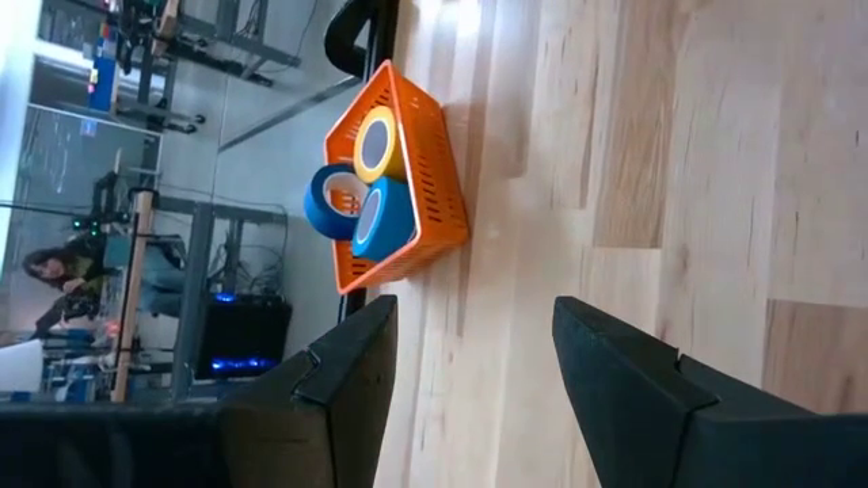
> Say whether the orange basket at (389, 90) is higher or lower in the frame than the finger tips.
Higher
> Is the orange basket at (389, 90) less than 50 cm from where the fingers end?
Yep
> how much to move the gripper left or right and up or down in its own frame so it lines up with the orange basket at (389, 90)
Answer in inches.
Left by 2 in; up by 2 in
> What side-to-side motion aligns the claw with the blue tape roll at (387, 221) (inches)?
Left by 2 in
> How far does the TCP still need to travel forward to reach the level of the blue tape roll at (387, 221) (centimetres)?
19 cm
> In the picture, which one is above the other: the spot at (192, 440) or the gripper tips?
The gripper tips
